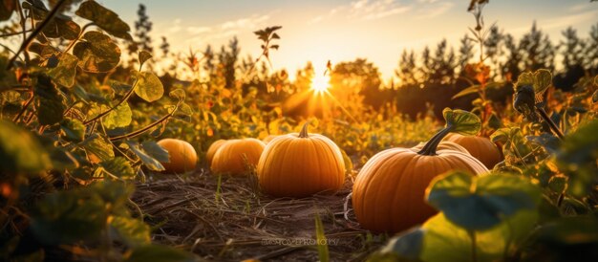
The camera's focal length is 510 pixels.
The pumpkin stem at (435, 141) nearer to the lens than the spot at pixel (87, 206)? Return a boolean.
False
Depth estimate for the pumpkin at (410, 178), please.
Around 123 centimeters.
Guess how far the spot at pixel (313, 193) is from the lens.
It's 176 centimeters away.
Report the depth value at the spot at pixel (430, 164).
123 centimeters.
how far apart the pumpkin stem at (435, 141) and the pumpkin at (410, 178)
Looks like 15 centimeters.
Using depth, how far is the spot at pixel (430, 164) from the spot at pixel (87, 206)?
It comes to 78 centimeters.
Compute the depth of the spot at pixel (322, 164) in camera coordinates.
Looks like 174 centimeters.
